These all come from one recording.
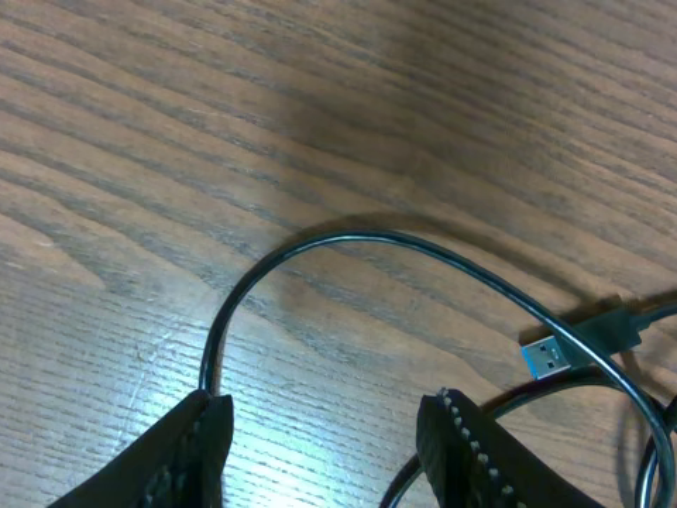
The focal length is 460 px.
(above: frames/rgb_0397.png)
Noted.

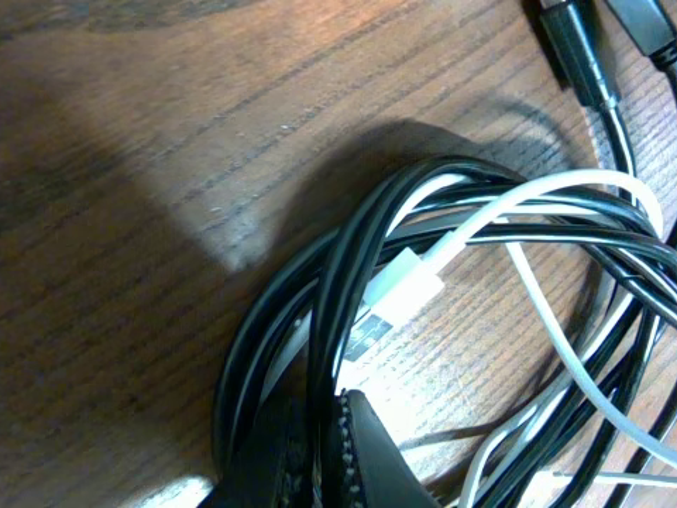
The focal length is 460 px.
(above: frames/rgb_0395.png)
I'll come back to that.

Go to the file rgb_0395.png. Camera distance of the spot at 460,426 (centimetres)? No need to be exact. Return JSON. {"answer_cm": 13}
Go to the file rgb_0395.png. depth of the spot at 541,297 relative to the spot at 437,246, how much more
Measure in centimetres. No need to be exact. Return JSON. {"answer_cm": 3}
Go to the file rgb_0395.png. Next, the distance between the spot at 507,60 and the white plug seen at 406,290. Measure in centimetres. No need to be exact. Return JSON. {"answer_cm": 6}
